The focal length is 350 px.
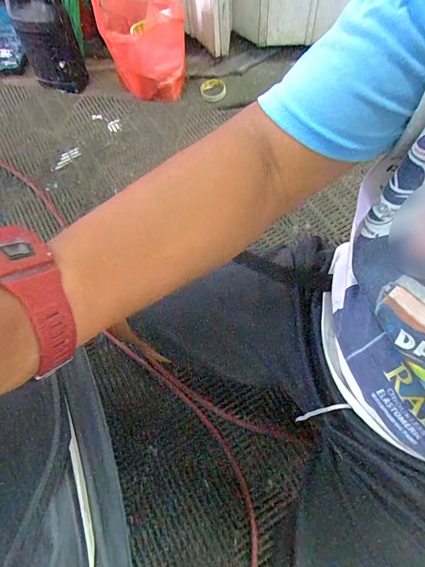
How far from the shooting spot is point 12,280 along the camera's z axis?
0.161 meters

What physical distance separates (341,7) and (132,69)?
0.644 meters

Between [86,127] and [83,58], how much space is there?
25.7cm

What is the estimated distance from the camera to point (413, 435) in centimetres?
35.6

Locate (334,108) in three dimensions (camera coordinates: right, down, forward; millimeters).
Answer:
(81, -117, 234)

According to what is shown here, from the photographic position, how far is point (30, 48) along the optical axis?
120.9cm

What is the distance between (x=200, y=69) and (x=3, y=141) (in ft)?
2.203

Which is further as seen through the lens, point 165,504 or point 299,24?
point 299,24

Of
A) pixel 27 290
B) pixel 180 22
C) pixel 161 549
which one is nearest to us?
pixel 27 290

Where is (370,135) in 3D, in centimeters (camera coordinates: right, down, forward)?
(10.9, -10.2, 24.2)

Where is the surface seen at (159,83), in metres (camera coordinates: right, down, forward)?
(-0.169, -0.632, 1.113)

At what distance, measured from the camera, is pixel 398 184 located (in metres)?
0.269

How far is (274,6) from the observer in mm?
1053

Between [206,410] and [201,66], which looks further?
[201,66]

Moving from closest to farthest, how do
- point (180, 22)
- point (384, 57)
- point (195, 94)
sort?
point (384, 57)
point (180, 22)
point (195, 94)

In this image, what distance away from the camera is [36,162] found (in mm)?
1071

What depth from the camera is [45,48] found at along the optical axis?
3.791ft

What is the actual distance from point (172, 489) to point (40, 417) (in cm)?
56.9

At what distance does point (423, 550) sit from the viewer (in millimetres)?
358

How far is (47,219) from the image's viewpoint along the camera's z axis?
0.997m

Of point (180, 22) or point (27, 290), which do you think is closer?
point (27, 290)

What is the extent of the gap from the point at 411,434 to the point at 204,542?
1.652 ft

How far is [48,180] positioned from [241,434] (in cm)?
89.5
